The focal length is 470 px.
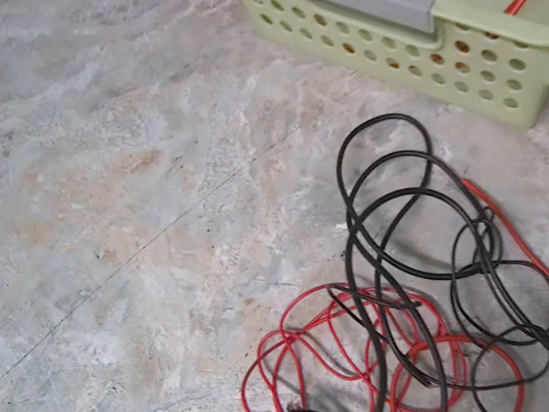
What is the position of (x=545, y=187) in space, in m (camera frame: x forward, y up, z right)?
(0.237, 0.011, 0.152)

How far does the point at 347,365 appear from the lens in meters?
0.237

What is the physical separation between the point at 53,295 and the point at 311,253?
6.01 inches

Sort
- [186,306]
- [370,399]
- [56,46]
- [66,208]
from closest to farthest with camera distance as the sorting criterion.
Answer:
[370,399] < [186,306] < [66,208] < [56,46]

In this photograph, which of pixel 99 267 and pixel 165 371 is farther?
pixel 99 267

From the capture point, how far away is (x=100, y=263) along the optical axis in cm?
31.4

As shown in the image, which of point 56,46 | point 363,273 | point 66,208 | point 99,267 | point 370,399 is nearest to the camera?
point 370,399

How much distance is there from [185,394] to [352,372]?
9.0cm

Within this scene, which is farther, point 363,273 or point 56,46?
point 56,46

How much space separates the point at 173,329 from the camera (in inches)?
11.02

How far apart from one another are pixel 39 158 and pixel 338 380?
244mm

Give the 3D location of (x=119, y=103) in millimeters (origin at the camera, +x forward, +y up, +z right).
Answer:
(365, 61, -95)

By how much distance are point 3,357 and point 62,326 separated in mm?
34

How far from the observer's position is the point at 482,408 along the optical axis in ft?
0.619

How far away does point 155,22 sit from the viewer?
38.7 cm

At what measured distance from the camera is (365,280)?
25.3 centimetres

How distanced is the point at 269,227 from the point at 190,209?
5.2cm

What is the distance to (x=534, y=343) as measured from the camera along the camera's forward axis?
20.5 centimetres

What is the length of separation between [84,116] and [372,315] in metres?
0.237

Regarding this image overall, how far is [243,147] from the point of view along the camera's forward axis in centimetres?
31.7

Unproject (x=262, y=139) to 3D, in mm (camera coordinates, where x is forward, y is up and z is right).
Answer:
(315, 38, -4)

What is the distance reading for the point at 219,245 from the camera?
29.3cm
